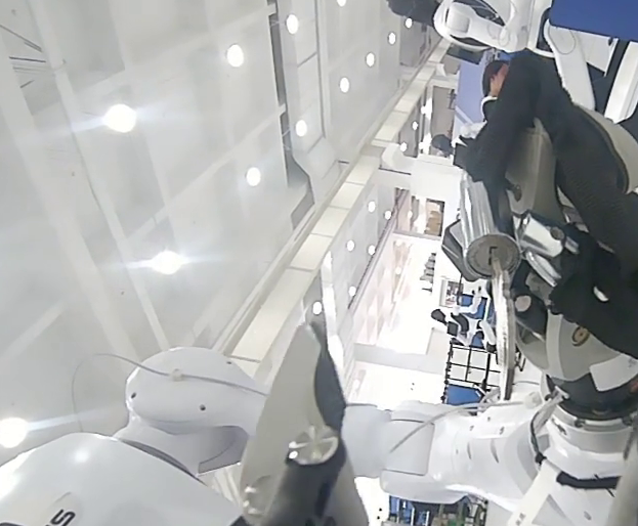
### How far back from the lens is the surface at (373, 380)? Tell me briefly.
I'd estimate 18.5 feet.

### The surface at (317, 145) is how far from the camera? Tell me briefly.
20.2 feet or so.

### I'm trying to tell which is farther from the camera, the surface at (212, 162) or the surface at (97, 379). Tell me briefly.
I'd go with the surface at (212, 162).

